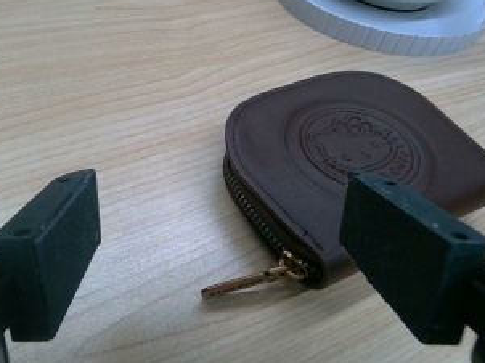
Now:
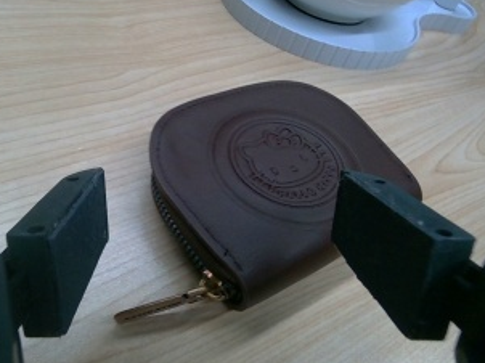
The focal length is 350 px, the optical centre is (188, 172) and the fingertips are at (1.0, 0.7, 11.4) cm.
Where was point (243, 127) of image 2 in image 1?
[312, 117]
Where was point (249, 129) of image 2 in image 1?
[319, 118]
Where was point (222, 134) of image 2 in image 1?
[292, 123]
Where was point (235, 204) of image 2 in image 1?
[310, 189]
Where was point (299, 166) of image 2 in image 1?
[371, 152]
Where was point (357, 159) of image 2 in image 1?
[431, 145]
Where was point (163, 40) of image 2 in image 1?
[223, 39]
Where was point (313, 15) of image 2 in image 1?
[373, 4]
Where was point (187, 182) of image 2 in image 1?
[263, 168]
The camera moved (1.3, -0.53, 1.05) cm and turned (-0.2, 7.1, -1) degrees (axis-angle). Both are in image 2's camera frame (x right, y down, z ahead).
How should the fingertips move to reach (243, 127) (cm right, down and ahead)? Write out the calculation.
Match in image 1: (312, 117)
Lens distortion: small
Corrected for the turn = (312, 117) rotated by (0.2, -7.1, 1) degrees = (266, 119)
Shift in x = 266 - 243 = 23 px
Pixels from centre = 266 - 188 = 78 px
Depth = (focal length * move right - pixels from centre * move ahead) / shift = (350 * 1.3 - 78 * 1.05) / 23 = (455 - 81.9) / 23 = 373.1 / 23 = 16.2 cm
Right of the camera = (x - centre x) * depth / focal length = (243 - 188) * 16.2 / 350 = 2.5 cm
Down from the camera = (y - centre y) * depth / focal length = (127 - 172) * 16.2 / 350 = -2.1 cm
From the fingertips = (right, down, depth) - fingertips = (2.5, -2.1, 16.2) - (1.0, 0.7, 11.4) = (1.5, -2.8, 4.8) cm
Between the fingers? no
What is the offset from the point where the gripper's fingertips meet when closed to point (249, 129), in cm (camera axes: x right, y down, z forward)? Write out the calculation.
Match in image 1: (319, 118)
Lens distortion: small
Corrected for the turn = (319, 118) rotated by (0.2, -7.1, 1) degrees = (272, 121)
Shift in x = 272 - 249 = 23 px
Pixels from centre = 272 - 188 = 84 px
Depth = (focal length * move right - pixels from centre * move ahead) / shift = (350 * 1.3 - 84 * 1.05) / 23 = (455 - 88.2) / 23 = 366.8 / 23 = 15.9 cm
Right of the camera = (x - centre x) * depth / focal length = (249 - 188) * 15.9 / 350 = 2.8 cm
Down from the camera = (y - centre y) * depth / focal length = (129 - 172) * 15.9 / 350 = -2.0 cm
From the fingertips = (right, down, depth) - fingertips = (2.8, -2.0, 15.9) - (1.0, 0.7, 11.4) = (1.8, -2.7, 4.5) cm
Between the fingers? no
